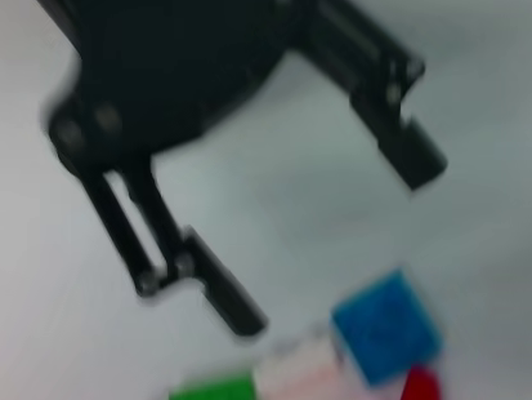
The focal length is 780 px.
Q1. Set the gripper width for the blue block: how wide is it?
A. 32 millimeters
B. 64 millimeters
C. 16 millimeters
D. 8 millimeters
A1. A

Q2. What's the range from the camera to the blue block?
A. 585 millimeters
B. 290 millimeters
C. 144 millimeters
A2. B

